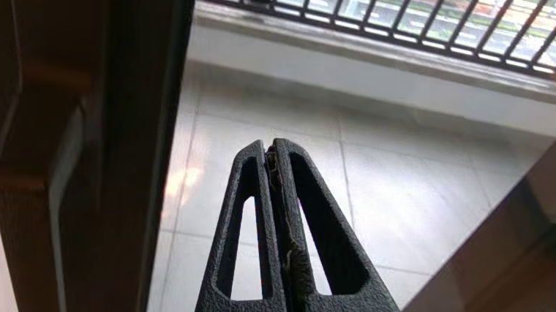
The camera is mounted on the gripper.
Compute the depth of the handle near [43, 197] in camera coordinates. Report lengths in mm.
158 mm
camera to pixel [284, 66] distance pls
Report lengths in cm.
196.1 cm
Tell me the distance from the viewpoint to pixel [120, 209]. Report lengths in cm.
26.1 cm
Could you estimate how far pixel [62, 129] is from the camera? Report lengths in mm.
169 mm
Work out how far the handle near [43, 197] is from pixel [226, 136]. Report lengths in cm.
162.5 cm
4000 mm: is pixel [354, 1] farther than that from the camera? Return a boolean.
False
